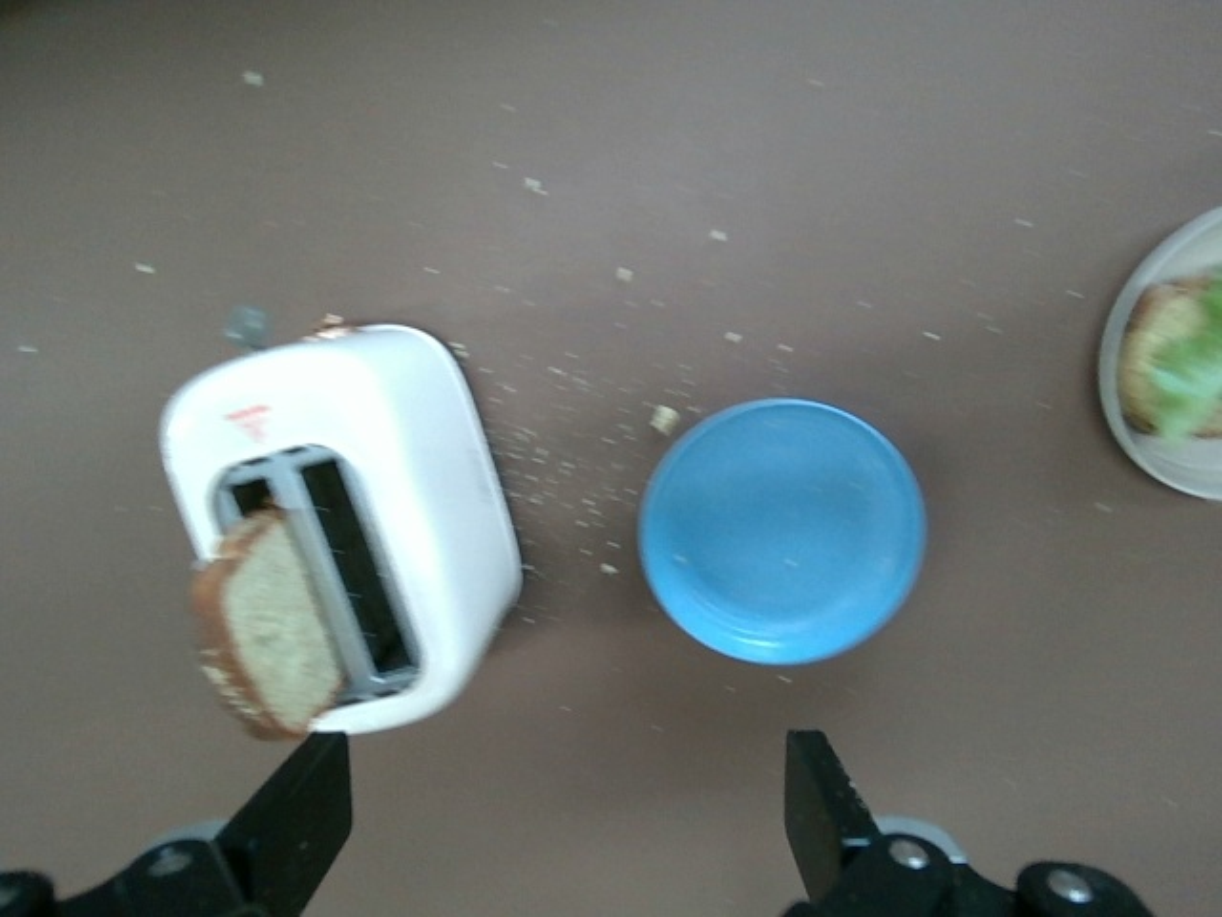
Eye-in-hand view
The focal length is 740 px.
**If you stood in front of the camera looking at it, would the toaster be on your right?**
yes

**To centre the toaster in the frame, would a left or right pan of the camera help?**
left

